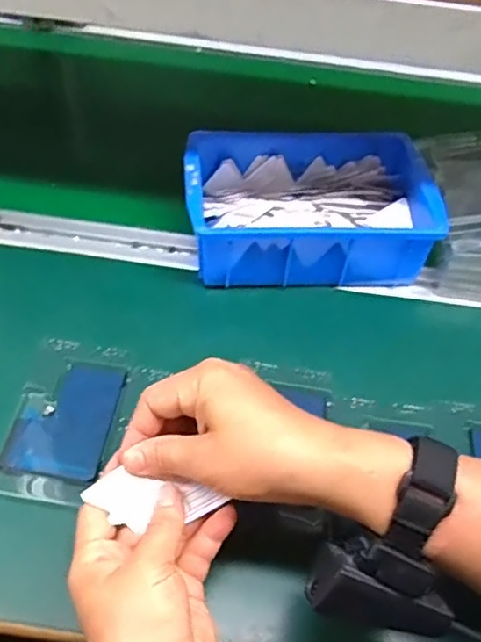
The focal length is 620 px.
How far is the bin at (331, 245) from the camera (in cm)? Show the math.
Endpoints: (186, 209), (446, 209)
Physical size ≈ 22.7 cm
Apparent size = 446 - 186 = 260 px
Depth = focal length × physical size / apparent size = 620 × 22.7 / 260 = 54.1 cm
